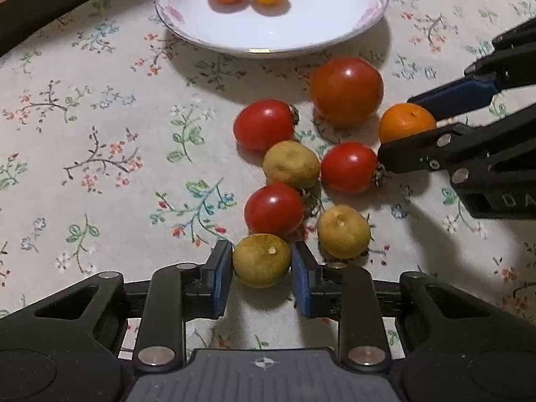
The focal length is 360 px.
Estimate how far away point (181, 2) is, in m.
0.264
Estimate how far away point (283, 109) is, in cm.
19.4
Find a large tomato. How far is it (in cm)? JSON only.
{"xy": [345, 89], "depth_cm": 19.0}
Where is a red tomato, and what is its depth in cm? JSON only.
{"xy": [274, 210], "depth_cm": 16.3}
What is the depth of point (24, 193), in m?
0.198
